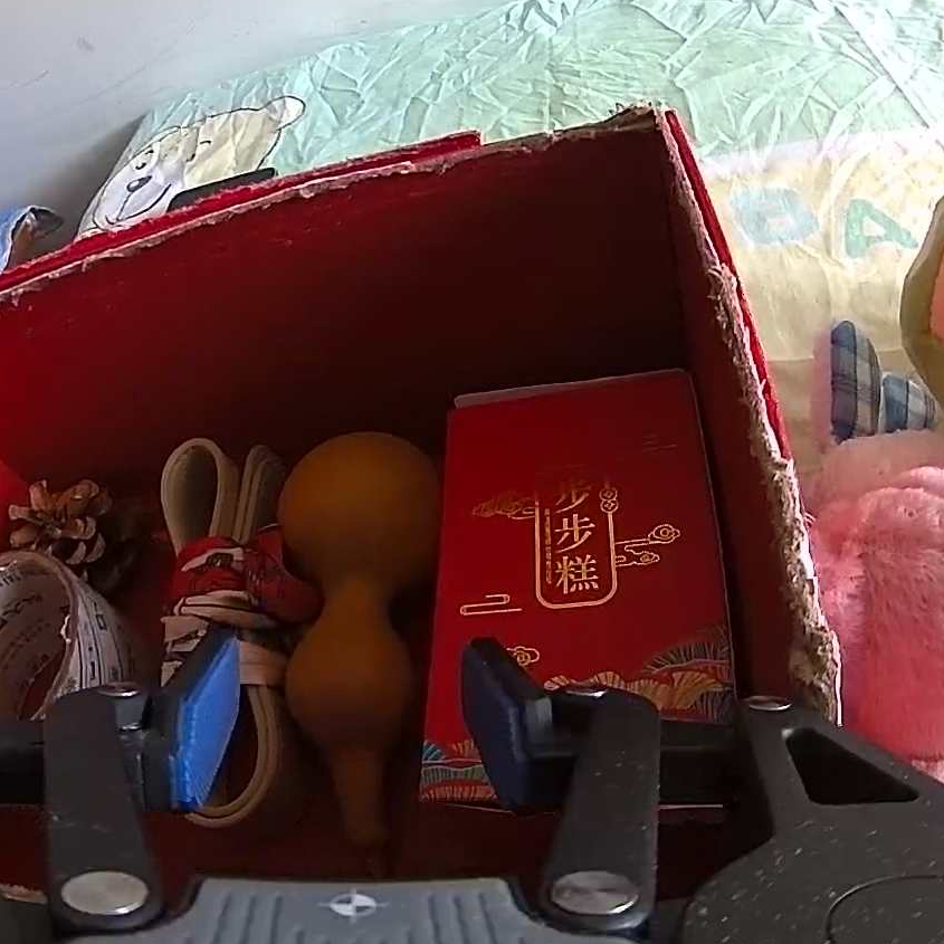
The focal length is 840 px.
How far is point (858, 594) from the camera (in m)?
0.124
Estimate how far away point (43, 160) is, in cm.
70.5
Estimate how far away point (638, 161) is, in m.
0.204
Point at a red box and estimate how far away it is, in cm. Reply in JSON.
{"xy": [749, 349], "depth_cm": 13.9}
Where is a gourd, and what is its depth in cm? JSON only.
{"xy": [352, 572], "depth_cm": 25.2}
